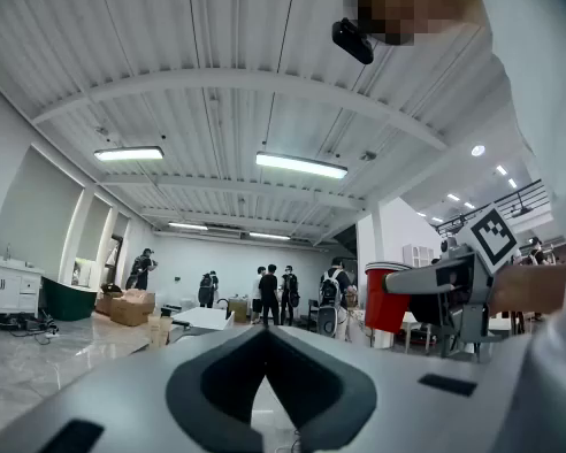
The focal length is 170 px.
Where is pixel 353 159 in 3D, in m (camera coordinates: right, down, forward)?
(1.022, -0.975, 2.395)

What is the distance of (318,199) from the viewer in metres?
3.246

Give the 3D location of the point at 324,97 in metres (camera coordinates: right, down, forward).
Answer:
(0.393, -1.161, 1.382)

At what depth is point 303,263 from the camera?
513.7 centimetres

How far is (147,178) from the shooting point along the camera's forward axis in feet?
8.226

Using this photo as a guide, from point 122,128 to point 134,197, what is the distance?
251.9 centimetres

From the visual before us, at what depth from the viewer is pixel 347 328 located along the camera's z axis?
8.065ft

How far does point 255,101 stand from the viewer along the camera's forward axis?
164.3cm

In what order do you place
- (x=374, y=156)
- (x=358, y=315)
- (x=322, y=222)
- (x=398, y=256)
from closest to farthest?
(x=374, y=156)
(x=358, y=315)
(x=398, y=256)
(x=322, y=222)

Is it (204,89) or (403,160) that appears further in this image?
(403,160)

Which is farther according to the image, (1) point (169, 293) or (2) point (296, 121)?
(1) point (169, 293)

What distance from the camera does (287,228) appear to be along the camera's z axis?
480.5 centimetres

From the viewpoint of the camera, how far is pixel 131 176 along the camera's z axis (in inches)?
103.50

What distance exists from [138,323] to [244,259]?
3123 millimetres

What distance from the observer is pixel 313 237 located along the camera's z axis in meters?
5.218

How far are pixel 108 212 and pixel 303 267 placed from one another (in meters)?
5.510

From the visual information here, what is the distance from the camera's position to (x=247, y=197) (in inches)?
142.00

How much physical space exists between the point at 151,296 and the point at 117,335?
1229mm

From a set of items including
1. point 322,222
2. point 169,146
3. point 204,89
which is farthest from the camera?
point 322,222

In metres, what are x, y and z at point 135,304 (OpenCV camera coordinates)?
(-2.743, 1.414, 2.366)

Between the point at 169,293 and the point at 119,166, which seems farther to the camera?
the point at 169,293

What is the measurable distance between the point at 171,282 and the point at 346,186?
5.131 meters

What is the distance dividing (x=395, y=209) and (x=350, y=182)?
6.965ft
